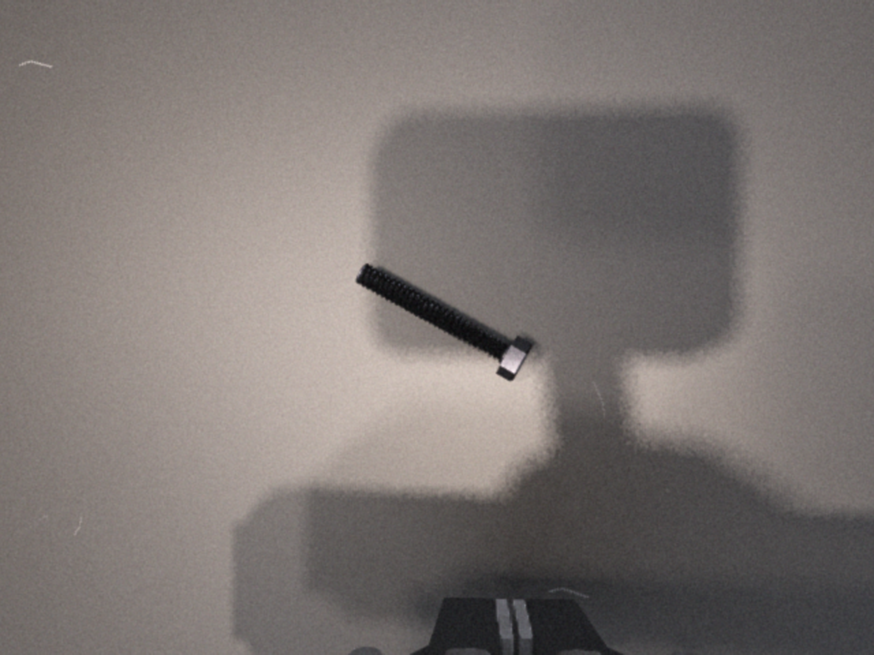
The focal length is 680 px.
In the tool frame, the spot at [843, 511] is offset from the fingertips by seven centimetres right, two centimetres up and one centimetre forward.
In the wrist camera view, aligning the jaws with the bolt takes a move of one centimetre left and six centimetres up.
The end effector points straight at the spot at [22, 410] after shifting eleven centimetres left and four centimetres up.
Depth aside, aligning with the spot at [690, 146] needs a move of four centimetres right and ten centimetres up.
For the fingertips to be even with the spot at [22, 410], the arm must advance three centimetres.
